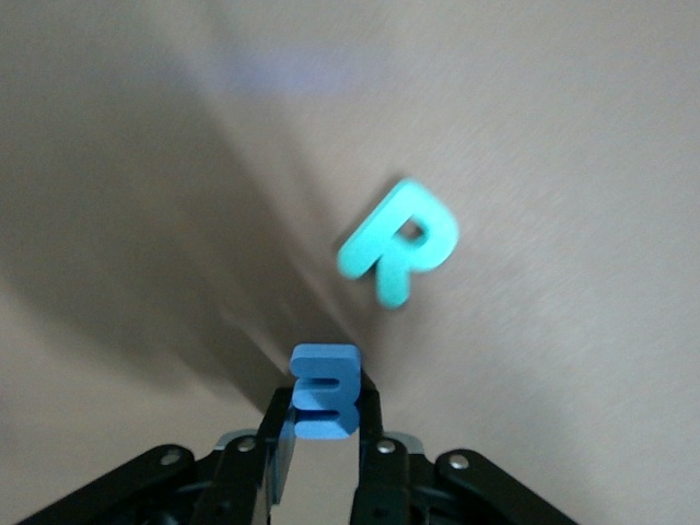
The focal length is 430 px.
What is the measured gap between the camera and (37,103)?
0.392 feet

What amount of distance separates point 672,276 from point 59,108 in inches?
7.74

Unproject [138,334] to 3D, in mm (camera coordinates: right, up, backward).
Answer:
(-75, -23, -148)

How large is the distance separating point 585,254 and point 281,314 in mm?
102

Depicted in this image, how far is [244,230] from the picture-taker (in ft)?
0.438

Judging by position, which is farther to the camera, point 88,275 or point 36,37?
point 88,275

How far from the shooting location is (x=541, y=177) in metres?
0.127

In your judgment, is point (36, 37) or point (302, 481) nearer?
point (36, 37)

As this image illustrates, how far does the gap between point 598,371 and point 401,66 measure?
12.6cm

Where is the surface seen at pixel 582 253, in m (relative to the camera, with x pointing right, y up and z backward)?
(0.074, 0.005, -0.136)

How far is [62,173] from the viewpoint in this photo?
12.7cm

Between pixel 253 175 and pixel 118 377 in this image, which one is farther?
pixel 118 377

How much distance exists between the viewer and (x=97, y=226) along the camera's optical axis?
133mm

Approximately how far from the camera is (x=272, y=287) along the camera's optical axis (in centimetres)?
14.1

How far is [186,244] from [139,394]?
6.4cm

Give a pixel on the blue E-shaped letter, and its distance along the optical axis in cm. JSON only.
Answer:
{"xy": [324, 391], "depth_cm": 14.4}

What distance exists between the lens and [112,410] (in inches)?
6.29

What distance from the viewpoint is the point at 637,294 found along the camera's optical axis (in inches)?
5.57
